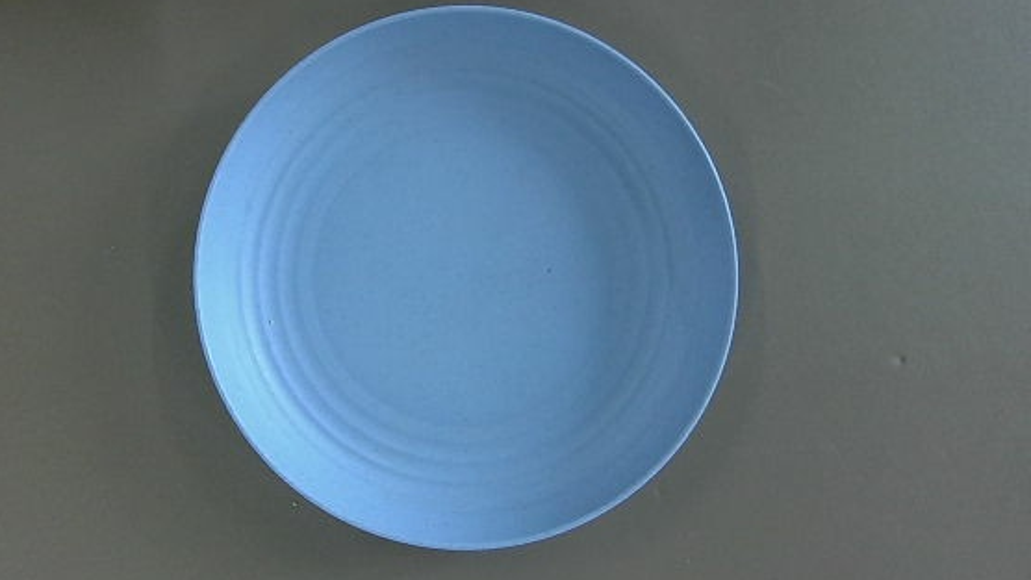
**How broad is the plate (cm)? Return JSON.**
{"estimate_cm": 22.8}

